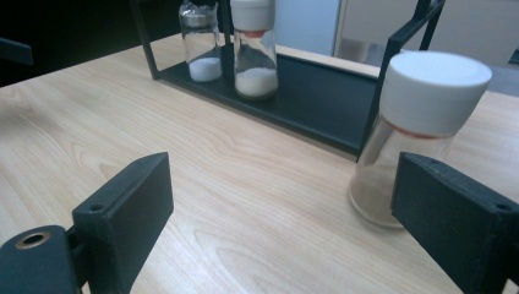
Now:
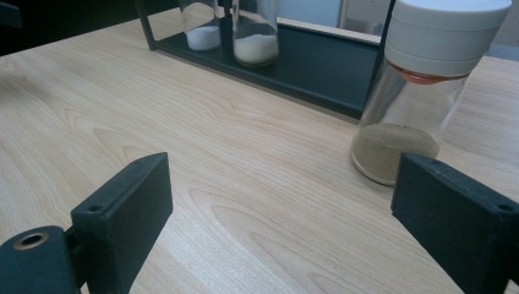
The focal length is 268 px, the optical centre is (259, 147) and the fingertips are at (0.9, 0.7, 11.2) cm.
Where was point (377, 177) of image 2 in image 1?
[374, 219]
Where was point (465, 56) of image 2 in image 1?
[452, 120]
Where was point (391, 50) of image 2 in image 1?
[384, 108]
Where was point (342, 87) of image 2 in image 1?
[340, 123]
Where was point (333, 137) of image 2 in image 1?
[332, 175]
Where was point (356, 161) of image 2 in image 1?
[354, 202]
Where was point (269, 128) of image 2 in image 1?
[270, 164]
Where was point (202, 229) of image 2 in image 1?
[208, 274]
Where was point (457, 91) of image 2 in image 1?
[445, 146]
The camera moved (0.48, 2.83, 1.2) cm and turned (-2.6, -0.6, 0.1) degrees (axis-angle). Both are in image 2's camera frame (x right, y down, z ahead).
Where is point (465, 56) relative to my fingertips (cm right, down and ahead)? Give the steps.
Same point in image 1: (452, 120)
Lens distortion: small
Without the rotation = (452, 120) rotated by (2.6, 0.6, -0.1) degrees = (457, 107)
Shift in y = 107 - 56 = 51 px
Pixels from centre = 107 - 147 = -40 px
Depth = (focal length * move down - pixels from centre * move ahead) / shift = (268 * 2.83 - (-40) * 1.2) / 51 = (758.44 - (-48)) / 51 = 806.44 / 51 = 15.8 cm
Right of the camera ≈ 12.3 cm
Down from the camera ≈ -5.4 cm
Offset = (right, down, depth) - fingertips = (12.3, -5.4, 15.8) - (0.9, 0.7, 11.2) = (11.4, -6.1, 4.6) cm
Between the fingers? no
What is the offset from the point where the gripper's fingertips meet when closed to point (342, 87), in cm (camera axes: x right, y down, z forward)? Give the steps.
Same point in image 1: (340, 123)
Lens distortion: small
Without the rotation = (340, 123) rotated by (2.6, 0.6, -0.1) degrees = (343, 110)
Shift in y = 110 - 87 = 23 px
Pixels from centre = 110 - 147 = -37 px
Depth = (focal length * move down - pixels from centre * move ahead) / shift = (268 * 2.83 - (-37) * 1.2) / 23 = (758.44 - (-44.4)) / 23 = 802.84 / 23 = 34.9 cm
Right of the camera = (x - centre x) * depth / focal length = (342 - 259) * 34.9 / 268 = 10.8 cm
Down from the camera = (y - centre y) * depth / focal length = (87 - 147) * 34.9 / 268 = -7.8 cm
Offset = (right, down, depth) - fingertips = (10.8, -7.8, 34.9) - (0.9, 0.7, 11.2) = (9.9, -8.5, 23.7) cm
Between the fingers? no
